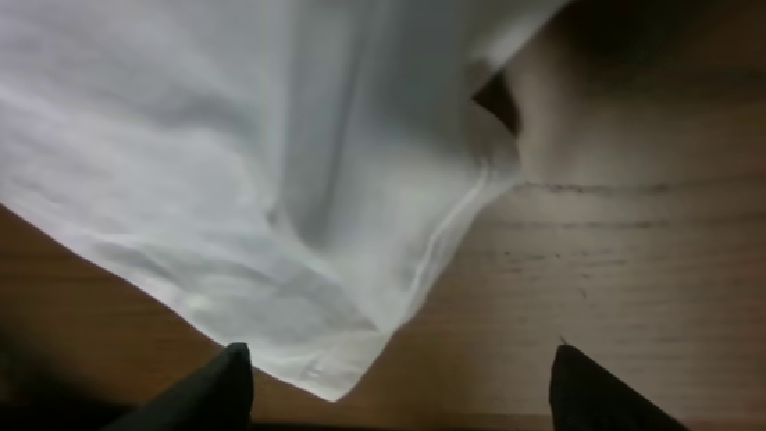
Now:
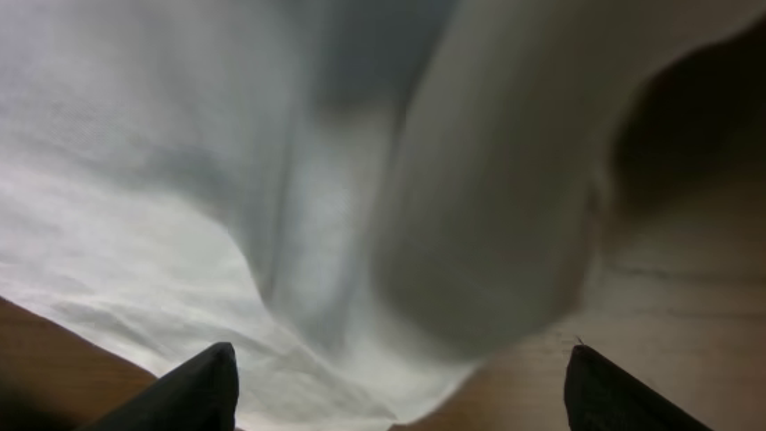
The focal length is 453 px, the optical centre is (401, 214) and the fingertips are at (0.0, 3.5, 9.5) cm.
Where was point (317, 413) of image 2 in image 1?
[312, 333]
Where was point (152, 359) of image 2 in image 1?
[173, 292]
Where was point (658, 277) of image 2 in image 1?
[575, 191]
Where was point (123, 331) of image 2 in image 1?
[151, 267]
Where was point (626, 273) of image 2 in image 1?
[550, 189]
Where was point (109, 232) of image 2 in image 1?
[146, 173]
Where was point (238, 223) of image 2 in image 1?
[250, 153]
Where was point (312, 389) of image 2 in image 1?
[307, 312]
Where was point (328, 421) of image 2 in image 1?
[321, 340]
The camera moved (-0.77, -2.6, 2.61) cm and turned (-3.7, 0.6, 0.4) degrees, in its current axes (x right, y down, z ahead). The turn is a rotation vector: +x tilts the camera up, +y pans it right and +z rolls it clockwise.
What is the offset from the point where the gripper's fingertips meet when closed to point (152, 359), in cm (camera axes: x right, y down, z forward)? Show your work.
Match in image 1: (173, 292)
Lens distortion: small
Corrected for the turn = (173, 292) rotated by (3.7, -0.6, -0.4) degrees = (170, 264)
Parallax in y = 264 - 359 = -95 px
Pixels from centre = 264 - 214 = 50 px
Depth = (focal length * move down - pixels from centre * move ahead) / parallax = (453 * (-2.6) - 50 * 2.61) / (-95) = (-1177.8 - 130.5) / (-95) = -1308.3 / (-95) = 13.8 cm
Right of the camera = (x - centre x) * depth / focal length = (152 - 401) * 13.8 / 453 = -7.6 cm
Down from the camera = (y - centre y) * depth / focal length = (359 - 214) * 13.8 / 453 = 4.4 cm
Offset = (right, down, depth) - fingertips = (-7.6, 4.4, 13.8) - (0.0, 3.5, 9.5) = (-7.6, 0.9, 4.3) cm
Between the fingers? no
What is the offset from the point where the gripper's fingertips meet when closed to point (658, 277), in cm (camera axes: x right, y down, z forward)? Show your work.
Match in image 1: (575, 191)
Lens distortion: small
Corrected for the turn = (575, 191) rotated by (3.7, -0.6, -0.4) degrees = (570, 160)
Parallax in y = 160 - 277 = -117 px
Pixels from centre = 160 - 214 = -54 px
Depth = (focal length * move down - pixels from centre * move ahead) / parallax = (453 * (-2.6) - (-54) * 2.61) / (-117) = (-1177.8 - (-140.94)) / (-117) = -1036.86 / (-117) = 8.9 cm
Right of the camera = (x - centre x) * depth / focal length = (658 - 401) * 8.9 / 453 = 5.0 cm
Down from the camera = (y - centre y) * depth / focal length = (277 - 214) * 8.9 / 453 = 1.2 cm
Offset = (right, down, depth) - fingertips = (5.0, 1.2, 8.9) - (0.0, 3.5, 9.5) = (5.0, -2.3, -0.6) cm
Between the fingers? no
